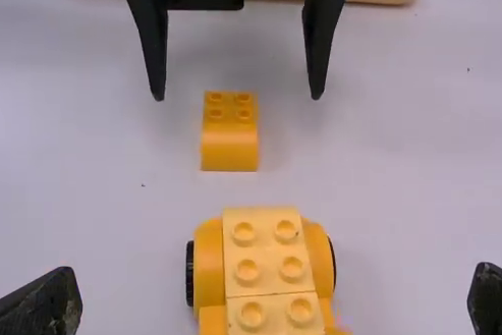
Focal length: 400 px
**Question:** Given the gripper's current pointing direction, how far ahead of the fingertips is the yellow plastic brick at x=229, y=123? Tell me briefly.
**Answer:** The yellow plastic brick at x=229, y=123 is 13.9 centimeters ahead.

**Question:** Hey, is the hand aimed at the yellow plastic brick at x=229, y=123 to within about 2 centimeters?
**Answer:** no

**Question:** After going 3 centimeters forward, am I still short of the black wheel at x=191, y=243?
**Answer:** yes

